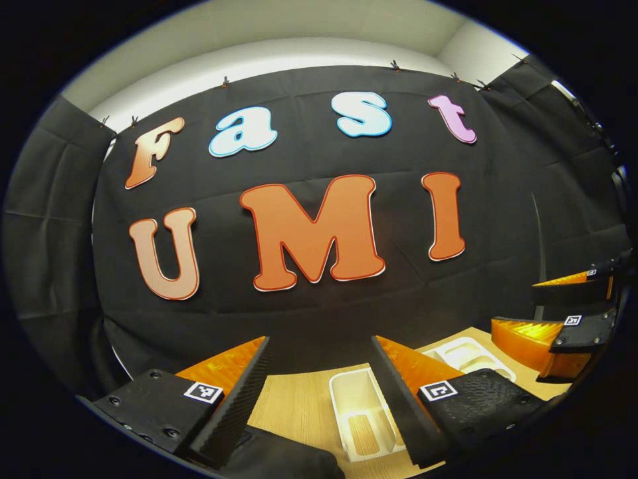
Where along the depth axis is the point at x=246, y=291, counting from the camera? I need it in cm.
56.2

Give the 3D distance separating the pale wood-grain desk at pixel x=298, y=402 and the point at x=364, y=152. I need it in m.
0.861

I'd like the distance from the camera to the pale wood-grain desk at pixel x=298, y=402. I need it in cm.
43.9

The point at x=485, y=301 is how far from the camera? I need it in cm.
61.5

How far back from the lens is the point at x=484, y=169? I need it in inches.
23.8

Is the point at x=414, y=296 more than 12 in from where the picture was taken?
yes

